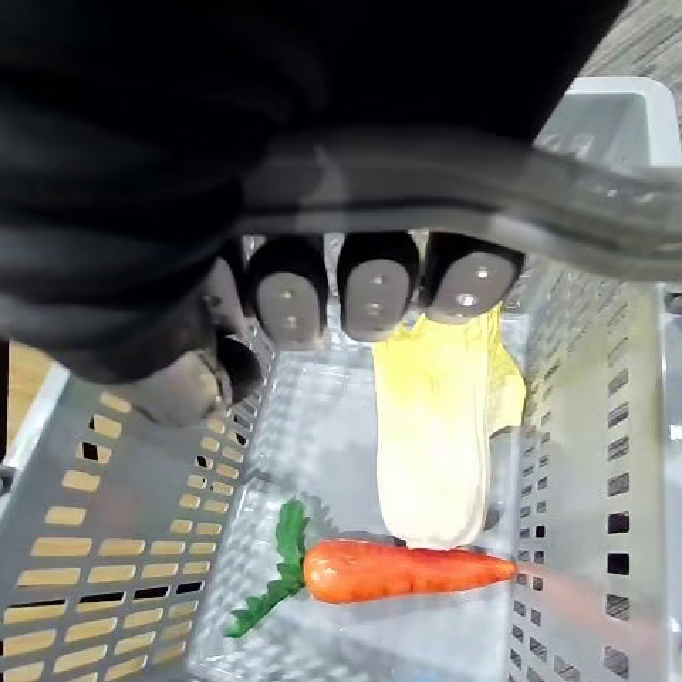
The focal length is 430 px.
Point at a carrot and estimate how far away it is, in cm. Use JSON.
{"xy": [347, 571], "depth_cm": 28.2}
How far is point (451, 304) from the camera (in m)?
0.094
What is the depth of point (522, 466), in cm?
28.8
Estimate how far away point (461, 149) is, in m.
0.065
